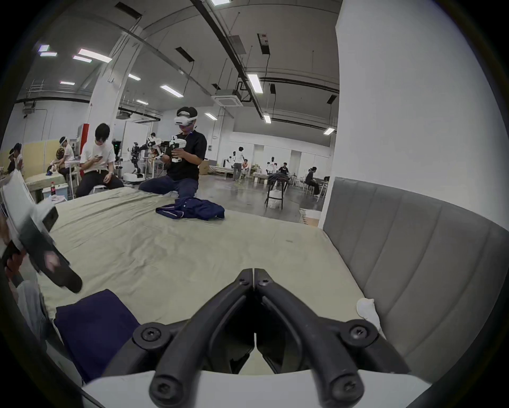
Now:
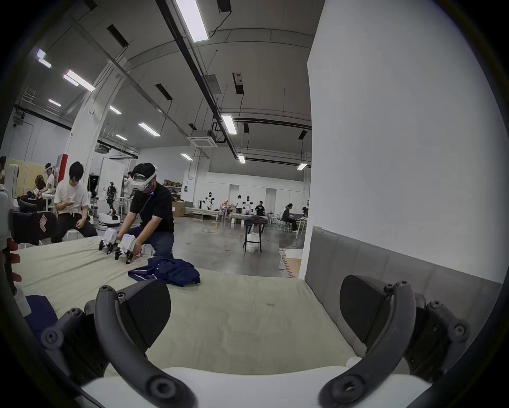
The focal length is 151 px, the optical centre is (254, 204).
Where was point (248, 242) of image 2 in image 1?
[270, 198]
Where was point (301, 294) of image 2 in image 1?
[317, 239]
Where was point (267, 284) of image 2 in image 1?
[287, 227]
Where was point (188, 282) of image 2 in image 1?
[213, 217]
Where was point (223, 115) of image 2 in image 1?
[248, 74]
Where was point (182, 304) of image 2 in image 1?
[206, 234]
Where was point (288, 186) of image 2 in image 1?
[314, 150]
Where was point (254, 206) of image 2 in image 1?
[278, 167]
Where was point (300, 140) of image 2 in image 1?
[329, 104]
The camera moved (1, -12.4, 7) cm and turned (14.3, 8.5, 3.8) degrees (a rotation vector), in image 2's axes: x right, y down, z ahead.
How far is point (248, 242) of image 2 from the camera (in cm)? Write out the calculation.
In image 1: (270, 198)
Lens distortion: small
Without the rotation = (270, 198) rotated by (-14.3, -8.5, -3.8) degrees = (248, 236)
Disparity in y = 236 - 242 = -6 px, too small to triangulate
Depth ~ 313.8 cm
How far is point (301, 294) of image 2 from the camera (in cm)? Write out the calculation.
In image 1: (317, 239)
Lens distortion: too large to triangulate
Depth ~ 73.8 cm
